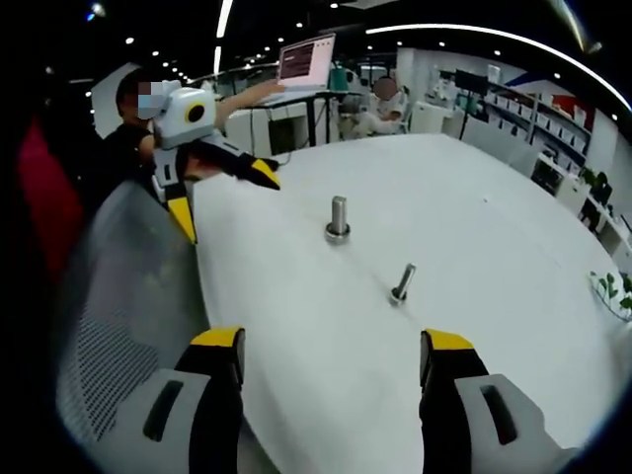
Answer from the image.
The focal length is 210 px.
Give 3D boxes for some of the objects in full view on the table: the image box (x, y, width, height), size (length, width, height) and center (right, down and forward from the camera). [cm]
1. silver metal bolt: [389, 264, 27, 42]; [1.7, 0.8, 6.1]; [8.8, 5.2, 19.8] cm

